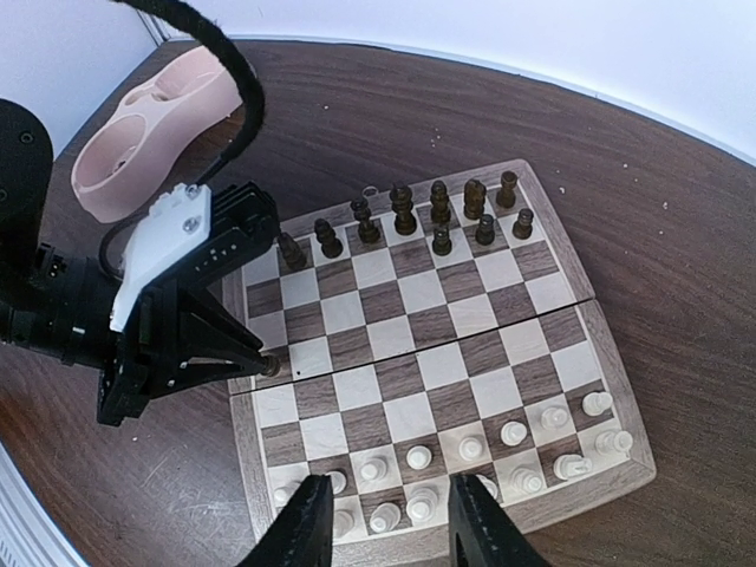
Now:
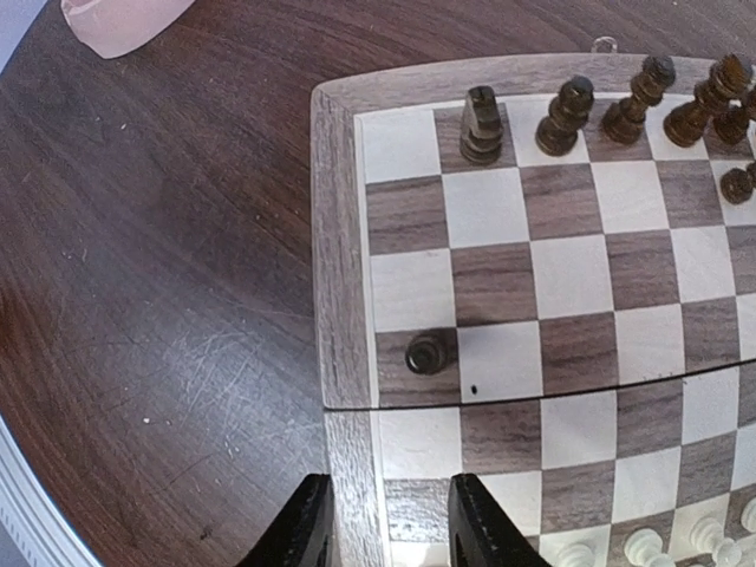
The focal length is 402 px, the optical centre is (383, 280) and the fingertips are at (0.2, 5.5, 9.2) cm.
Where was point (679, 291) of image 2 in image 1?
[405, 308]
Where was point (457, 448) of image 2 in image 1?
[294, 404]
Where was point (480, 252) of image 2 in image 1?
[297, 309]
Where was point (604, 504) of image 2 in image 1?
[383, 430]
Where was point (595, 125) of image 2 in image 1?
[356, 237]
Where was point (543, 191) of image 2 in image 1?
[327, 276]
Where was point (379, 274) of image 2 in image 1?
[253, 326]
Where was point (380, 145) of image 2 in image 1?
[253, 267]
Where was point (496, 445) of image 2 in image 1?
[313, 400]
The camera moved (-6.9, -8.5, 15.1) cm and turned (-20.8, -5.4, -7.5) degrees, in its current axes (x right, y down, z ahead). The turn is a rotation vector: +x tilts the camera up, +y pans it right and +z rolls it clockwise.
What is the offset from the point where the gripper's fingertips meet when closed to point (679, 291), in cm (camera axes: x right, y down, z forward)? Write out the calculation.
Match in image 1: (405, 308)
Lens distortion: too large to triangulate
Estimated depth: about 12.9 cm
Right of the camera: about 11.7 cm
Down from the camera: about 0.4 cm
Offset = (right, down, depth) - fingertips = (11.7, 0.4, 12.9) - (0.2, 5.5, 9.2) = (11.5, -5.1, 3.7) cm
Between the fingers? no
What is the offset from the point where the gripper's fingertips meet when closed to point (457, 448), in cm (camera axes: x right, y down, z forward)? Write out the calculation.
Match in image 1: (294, 404)
Lens distortion: small
With the camera's turn undone = (294, 404) rotated by (20.8, 5.4, 7.5) degrees = (331, 244)
Disparity in y = 244 - 448 = -204 px
Pixels from centre = 244 - 280 = -36 px
Depth = (focal length * move down - pixels from centre * move ahead) / disparity = (402 * (-8.5) - (-36) * 15.1) / (-204) = (-3417 - (-543.6)) / (-204) = -2873.4 / (-204) = 14.1 cm
Right of the camera: about 2.8 cm
Down from the camera: about 6.3 cm
Offset = (right, down, depth) - fingertips = (2.8, 6.3, 14.1) - (0.2, 5.5, 9.2) = (2.6, 0.8, 4.9) cm
Between the fingers? no
